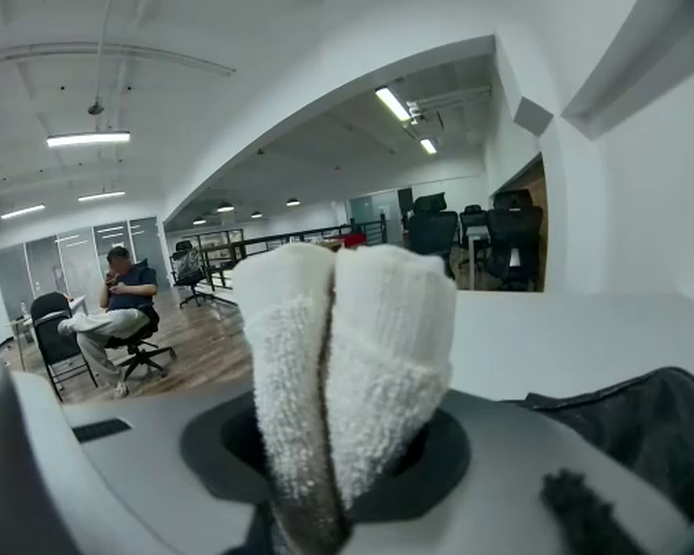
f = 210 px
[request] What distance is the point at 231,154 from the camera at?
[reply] 2.24m.
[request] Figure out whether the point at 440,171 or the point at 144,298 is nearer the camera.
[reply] The point at 144,298.
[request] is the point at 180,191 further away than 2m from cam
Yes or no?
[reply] Yes.
